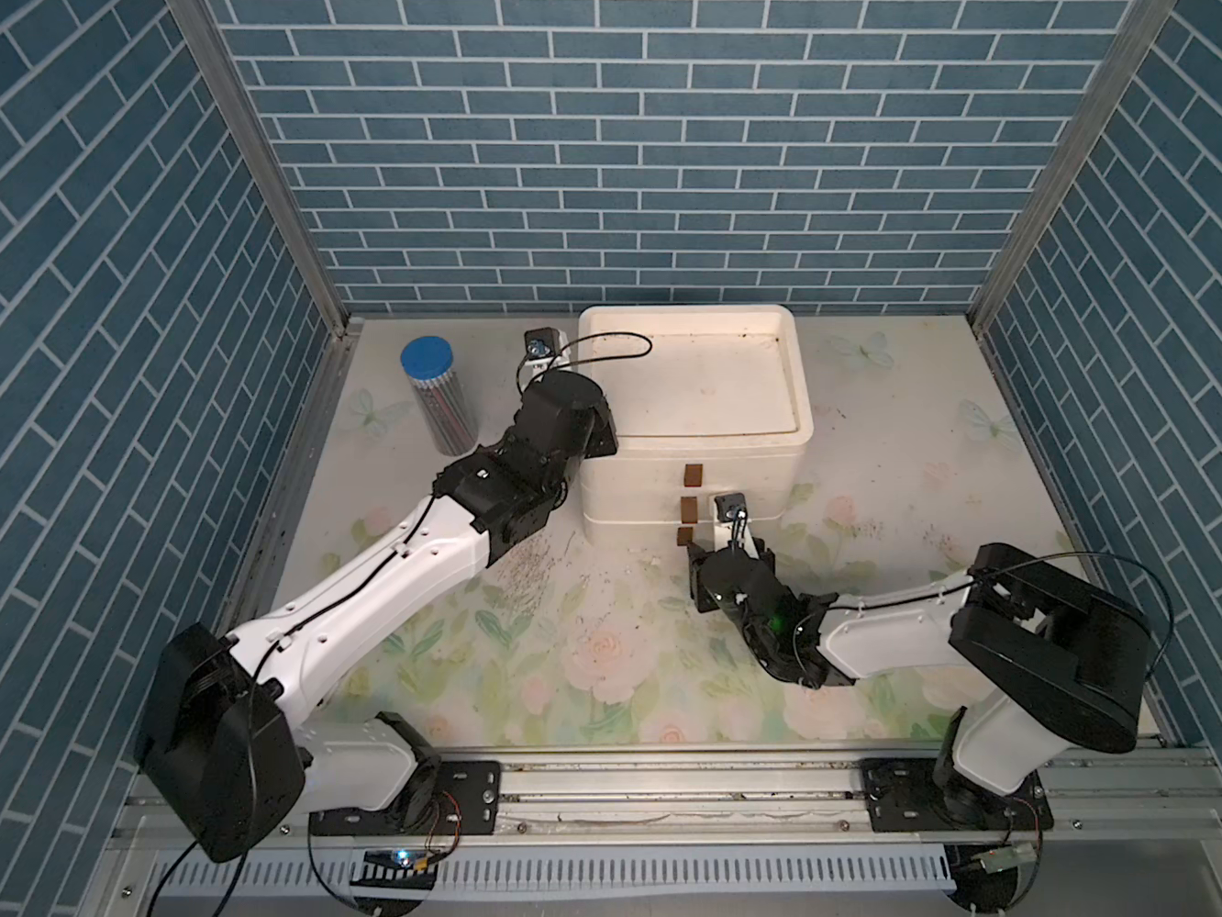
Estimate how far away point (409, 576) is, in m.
0.49
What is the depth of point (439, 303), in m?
1.27
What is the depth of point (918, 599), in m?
0.55
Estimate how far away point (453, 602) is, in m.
0.90
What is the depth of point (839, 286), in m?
1.22
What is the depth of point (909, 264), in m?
1.19
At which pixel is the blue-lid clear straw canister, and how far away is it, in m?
(428, 359), 0.903 m
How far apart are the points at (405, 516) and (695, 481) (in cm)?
37.4
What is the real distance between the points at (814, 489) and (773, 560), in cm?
22.3
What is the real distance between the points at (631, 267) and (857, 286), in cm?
41.5
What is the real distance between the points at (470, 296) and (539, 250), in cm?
17.8
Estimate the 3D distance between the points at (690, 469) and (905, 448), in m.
0.47
